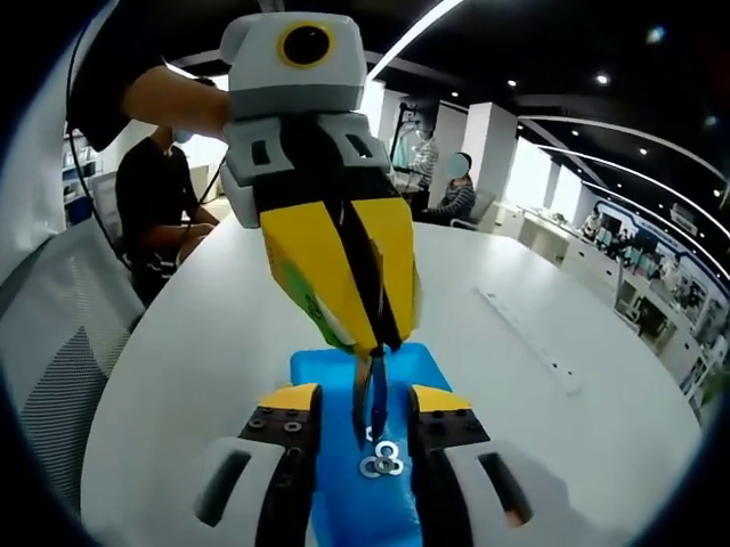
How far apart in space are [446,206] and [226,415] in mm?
2189

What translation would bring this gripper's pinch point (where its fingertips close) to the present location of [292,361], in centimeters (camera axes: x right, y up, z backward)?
(-6.2, -0.4, -4.9)

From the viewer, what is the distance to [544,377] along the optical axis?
0.25 m

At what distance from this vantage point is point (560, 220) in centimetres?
376.4

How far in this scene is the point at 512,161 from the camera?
12.357 ft

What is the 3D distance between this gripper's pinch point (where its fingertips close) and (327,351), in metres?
0.07

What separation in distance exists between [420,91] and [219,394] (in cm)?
502.8

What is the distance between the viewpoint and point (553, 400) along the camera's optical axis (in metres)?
0.21

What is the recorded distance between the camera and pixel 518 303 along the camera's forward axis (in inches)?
16.76

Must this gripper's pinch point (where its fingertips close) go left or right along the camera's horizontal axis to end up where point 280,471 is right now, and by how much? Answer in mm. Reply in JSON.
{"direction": "left", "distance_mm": 28}

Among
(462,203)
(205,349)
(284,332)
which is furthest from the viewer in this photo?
(462,203)

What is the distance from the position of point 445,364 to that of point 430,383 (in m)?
0.08

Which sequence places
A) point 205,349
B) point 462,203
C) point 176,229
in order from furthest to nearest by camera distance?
point 462,203, point 176,229, point 205,349

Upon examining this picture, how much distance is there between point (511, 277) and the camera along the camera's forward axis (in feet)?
1.77

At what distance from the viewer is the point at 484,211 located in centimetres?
198.1

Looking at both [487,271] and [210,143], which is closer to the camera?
[487,271]

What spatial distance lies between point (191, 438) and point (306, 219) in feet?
0.68

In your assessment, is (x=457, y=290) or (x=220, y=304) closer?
(x=220, y=304)

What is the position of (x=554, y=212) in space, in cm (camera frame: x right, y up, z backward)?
(414.9, 145.6, -398.5)

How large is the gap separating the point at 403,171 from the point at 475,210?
77.5cm

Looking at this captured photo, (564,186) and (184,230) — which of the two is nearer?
(184,230)

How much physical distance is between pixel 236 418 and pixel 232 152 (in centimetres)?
20.1

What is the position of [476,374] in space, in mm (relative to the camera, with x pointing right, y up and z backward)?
(131, -116, -252)

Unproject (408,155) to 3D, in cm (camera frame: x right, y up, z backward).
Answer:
(35.0, 103.0, -181.4)

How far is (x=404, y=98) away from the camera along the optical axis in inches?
63.89

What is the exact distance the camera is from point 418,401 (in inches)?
3.46

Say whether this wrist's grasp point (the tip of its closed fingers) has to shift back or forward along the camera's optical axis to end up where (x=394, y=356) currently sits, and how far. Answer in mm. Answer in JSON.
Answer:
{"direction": "forward", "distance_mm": 87}
